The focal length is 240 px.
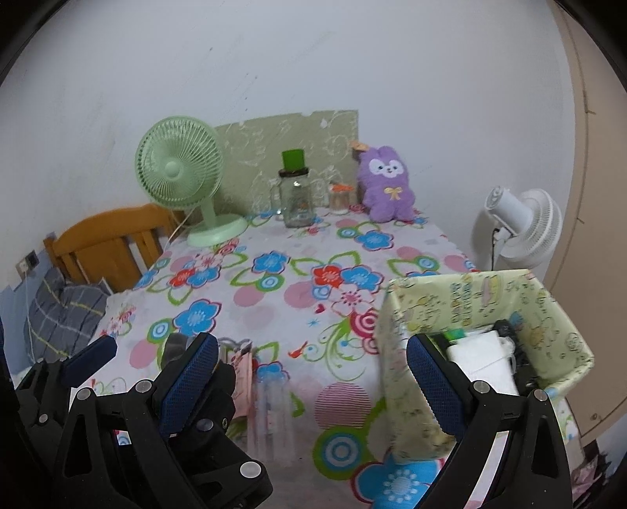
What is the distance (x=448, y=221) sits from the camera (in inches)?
28.53

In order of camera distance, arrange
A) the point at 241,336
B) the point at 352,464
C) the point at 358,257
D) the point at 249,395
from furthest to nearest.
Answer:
the point at 358,257
the point at 241,336
the point at 249,395
the point at 352,464

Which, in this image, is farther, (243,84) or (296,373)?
(243,84)

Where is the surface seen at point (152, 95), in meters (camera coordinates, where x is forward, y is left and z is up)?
(0.466, 0.481, 0.523)

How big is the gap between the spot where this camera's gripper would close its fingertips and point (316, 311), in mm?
208

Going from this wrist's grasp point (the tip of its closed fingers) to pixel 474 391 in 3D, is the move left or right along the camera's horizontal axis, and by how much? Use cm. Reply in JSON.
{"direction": "right", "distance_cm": 5.5}

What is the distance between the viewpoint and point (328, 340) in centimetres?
29.2

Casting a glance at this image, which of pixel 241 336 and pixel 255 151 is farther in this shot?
pixel 255 151

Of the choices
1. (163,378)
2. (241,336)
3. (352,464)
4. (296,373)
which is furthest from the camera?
(241,336)

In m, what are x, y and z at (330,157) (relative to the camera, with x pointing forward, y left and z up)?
(0.622, -0.054, 0.311)

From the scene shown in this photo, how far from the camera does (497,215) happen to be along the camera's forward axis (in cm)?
55.0

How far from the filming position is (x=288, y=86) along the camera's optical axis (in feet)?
1.663

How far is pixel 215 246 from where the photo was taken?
54.6 centimetres

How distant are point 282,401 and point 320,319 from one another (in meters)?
0.135

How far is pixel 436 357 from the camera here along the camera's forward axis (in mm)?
87

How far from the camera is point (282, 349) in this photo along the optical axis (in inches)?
11.25

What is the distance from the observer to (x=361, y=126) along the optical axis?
572 mm

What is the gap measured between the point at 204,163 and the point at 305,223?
277 millimetres

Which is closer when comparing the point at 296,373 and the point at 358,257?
the point at 296,373

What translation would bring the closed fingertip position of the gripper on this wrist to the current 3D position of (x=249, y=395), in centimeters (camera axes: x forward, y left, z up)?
(7.9, 6.2, -8.8)

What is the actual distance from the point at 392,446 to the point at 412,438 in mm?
66

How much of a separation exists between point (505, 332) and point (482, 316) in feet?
0.137

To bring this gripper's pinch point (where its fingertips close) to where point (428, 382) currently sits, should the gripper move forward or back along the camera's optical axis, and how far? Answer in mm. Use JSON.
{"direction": "back", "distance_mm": 44}

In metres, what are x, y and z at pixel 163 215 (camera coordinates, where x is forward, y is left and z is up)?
(0.648, 0.465, 0.166)

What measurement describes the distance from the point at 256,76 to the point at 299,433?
745 millimetres

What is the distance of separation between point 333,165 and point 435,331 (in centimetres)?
54.1

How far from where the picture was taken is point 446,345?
0.217 m
